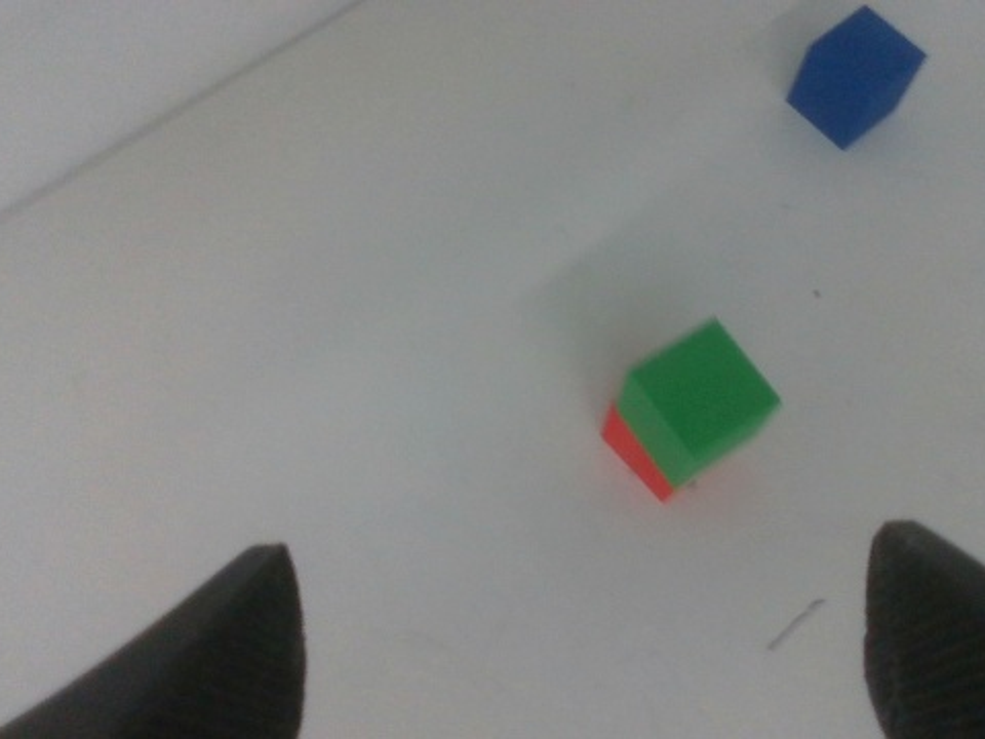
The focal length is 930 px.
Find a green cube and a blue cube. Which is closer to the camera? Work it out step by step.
Green cube: at (696, 401), depth ≈ 40.1 cm
Blue cube: at (860, 64), depth ≈ 54.8 cm
Comparison: 40.1 < 54.8
Closer to the camera: green cube
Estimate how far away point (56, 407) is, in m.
0.503
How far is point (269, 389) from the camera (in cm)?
51.1
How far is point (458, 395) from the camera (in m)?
0.513
